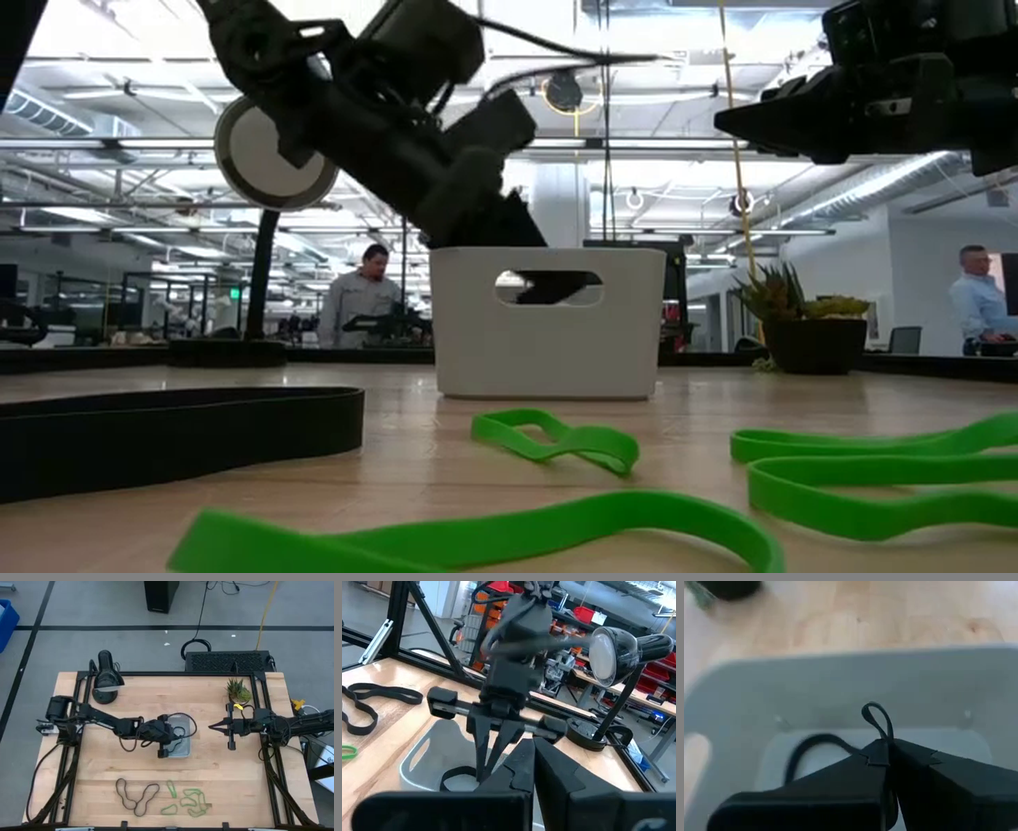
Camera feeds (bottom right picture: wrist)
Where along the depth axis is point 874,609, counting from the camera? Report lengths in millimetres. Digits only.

284

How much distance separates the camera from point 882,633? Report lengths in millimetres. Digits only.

255

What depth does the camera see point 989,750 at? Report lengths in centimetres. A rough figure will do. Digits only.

16

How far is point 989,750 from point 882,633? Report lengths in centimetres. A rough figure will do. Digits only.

16

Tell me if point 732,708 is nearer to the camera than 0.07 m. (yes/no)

no

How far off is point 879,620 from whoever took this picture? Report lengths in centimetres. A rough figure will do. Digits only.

27

